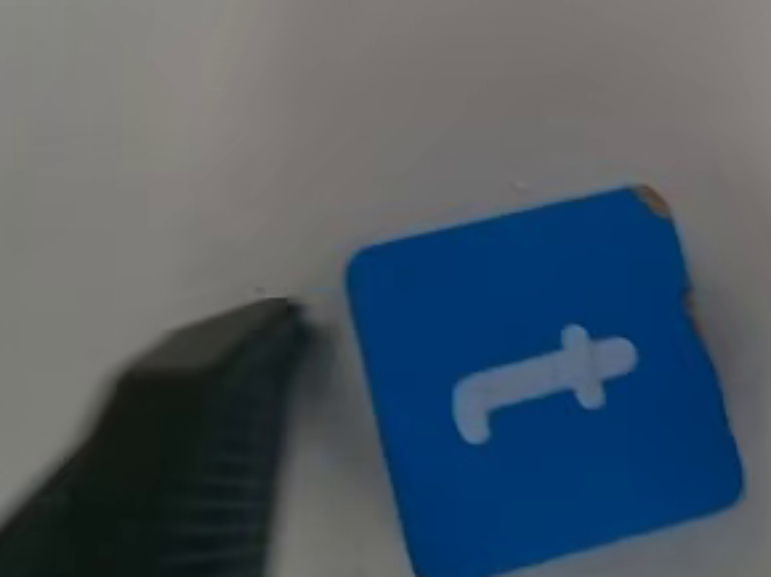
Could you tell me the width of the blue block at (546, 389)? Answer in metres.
0.030

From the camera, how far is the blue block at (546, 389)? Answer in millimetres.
95

